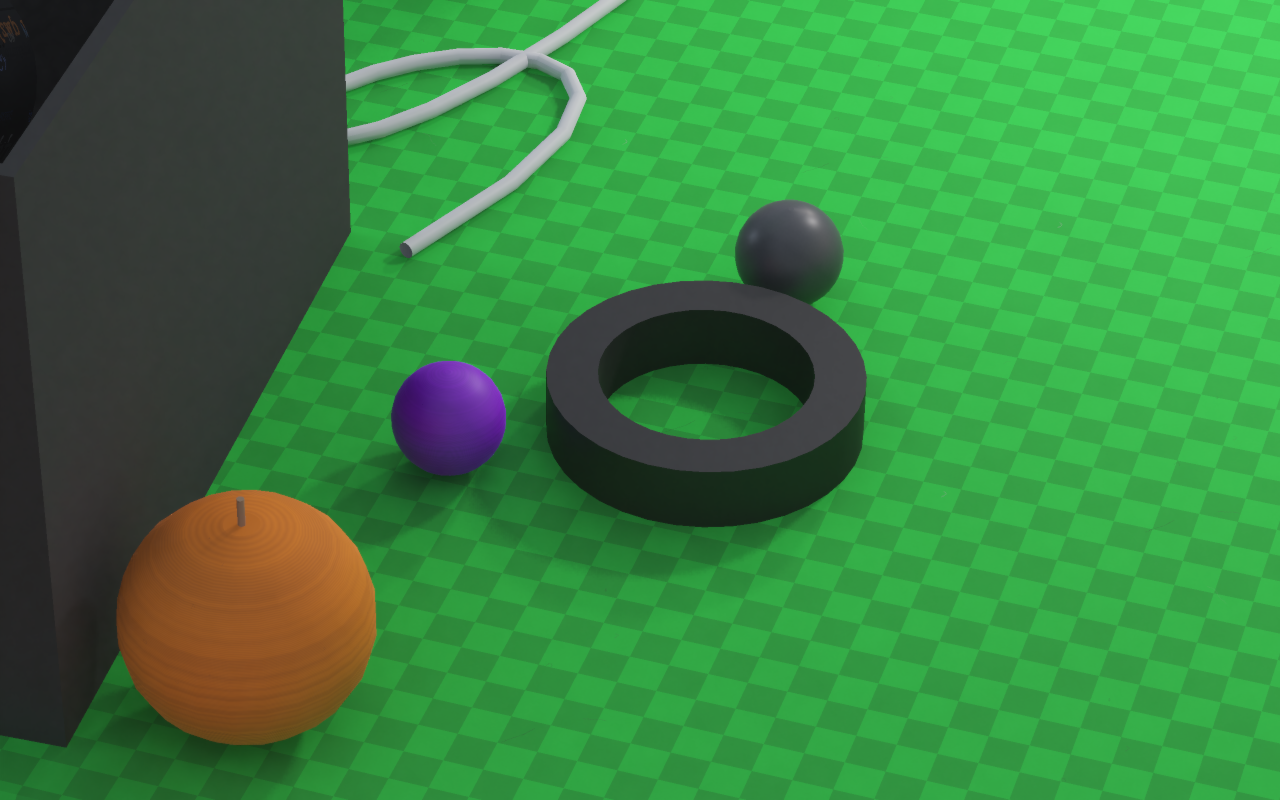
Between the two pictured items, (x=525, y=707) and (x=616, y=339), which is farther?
(x=616, y=339)

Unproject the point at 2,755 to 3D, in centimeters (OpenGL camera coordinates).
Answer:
(-20.3, -11.3, -133.5)

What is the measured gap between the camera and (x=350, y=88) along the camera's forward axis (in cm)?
164.5

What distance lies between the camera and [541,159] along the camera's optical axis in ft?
5.26

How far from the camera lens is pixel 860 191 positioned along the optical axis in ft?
5.24

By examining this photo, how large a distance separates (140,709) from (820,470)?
0.823ft

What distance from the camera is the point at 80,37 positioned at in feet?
5.06

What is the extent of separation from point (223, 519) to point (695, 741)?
0.17 m

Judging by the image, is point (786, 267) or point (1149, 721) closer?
point (1149, 721)

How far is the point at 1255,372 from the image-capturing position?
4.948 ft

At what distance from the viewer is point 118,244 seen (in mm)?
1308

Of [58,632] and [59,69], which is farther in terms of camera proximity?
[59,69]

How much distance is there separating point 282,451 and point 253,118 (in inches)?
4.73

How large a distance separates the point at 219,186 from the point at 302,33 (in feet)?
0.29

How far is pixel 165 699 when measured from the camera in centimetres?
130.8

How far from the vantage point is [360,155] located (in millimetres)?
1612

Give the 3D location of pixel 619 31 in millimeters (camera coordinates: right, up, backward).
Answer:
(-8, 149, -1686)
